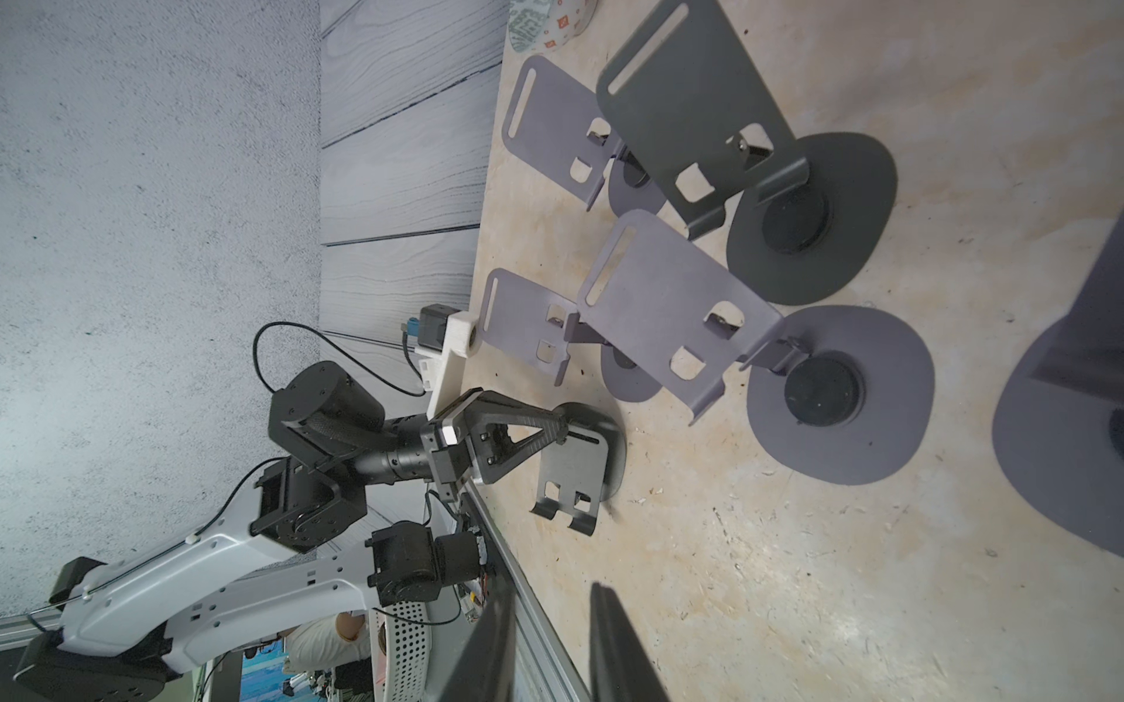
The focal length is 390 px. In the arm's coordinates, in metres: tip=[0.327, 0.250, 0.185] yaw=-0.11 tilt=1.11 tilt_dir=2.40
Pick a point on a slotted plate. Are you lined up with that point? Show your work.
Slotted plate: at (578, 468)
Going straight down, the gripper lands at: (872, 511)
Error right in the picture ≈ -0.198 m
Error up in the picture ≈ -0.003 m
Picture right, in the arm's axes = (cos(yaw), sin(yaw)) = (cos(-0.11), sin(-0.11)) = (0.994, -0.110)
Picture up, in the arm's axes = (-sin(yaw), cos(yaw)) = (0.110, 0.994)
Move = error right * picture right + error up * picture up = -0.198 * (0.994, -0.110) + (-0.003) * (0.110, 0.994) = (-0.197, 0.019) m
Target = tip + move = (0.327, 0.250) + (-0.197, 0.019) = (0.130, 0.269) m
Length of the move = sqrt((-0.197)^2 + 0.019^2) = 0.198 m
Lined up (within 0.02 m)? 0.198 >= 0.02, so no
